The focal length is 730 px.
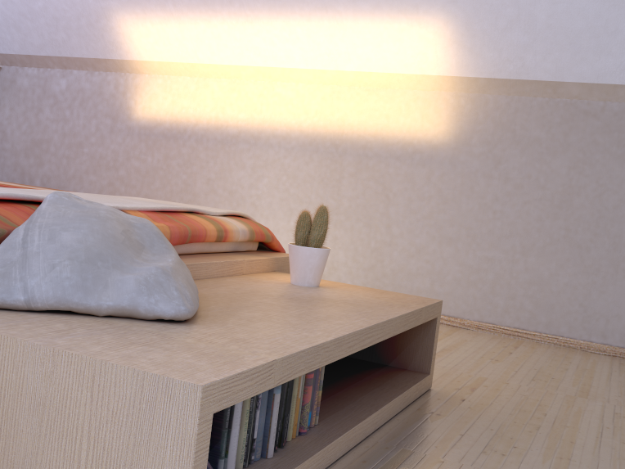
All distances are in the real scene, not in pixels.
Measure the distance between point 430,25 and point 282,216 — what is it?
4.51 feet

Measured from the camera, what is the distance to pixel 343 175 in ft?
13.5

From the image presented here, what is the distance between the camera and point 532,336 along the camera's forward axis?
3670mm

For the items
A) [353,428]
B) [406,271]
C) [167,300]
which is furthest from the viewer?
[406,271]

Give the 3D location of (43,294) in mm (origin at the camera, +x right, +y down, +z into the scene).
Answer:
(-539, 120, 1470)

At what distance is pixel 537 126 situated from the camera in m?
3.68

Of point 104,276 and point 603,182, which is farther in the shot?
point 603,182

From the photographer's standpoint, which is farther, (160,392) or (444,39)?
(444,39)

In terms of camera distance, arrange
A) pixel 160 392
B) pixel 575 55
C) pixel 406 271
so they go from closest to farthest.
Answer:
pixel 160 392
pixel 575 55
pixel 406 271

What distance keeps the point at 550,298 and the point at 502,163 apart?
2.40 feet

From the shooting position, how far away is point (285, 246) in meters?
4.26

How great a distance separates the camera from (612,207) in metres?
3.53

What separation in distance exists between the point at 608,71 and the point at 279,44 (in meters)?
1.75

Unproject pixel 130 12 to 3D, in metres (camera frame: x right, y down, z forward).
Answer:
(-1.09, -1.33, 4.35)

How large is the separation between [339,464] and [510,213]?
2.35 m

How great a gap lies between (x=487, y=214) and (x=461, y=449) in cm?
208

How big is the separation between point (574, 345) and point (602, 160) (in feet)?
3.04

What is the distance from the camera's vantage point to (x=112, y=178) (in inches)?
188

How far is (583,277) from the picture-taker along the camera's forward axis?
359 cm

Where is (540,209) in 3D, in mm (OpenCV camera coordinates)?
(1161, -125, 3673)

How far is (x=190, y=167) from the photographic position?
4.53 metres

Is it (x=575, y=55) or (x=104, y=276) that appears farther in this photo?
(x=575, y=55)

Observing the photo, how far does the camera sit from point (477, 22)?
3.52 m
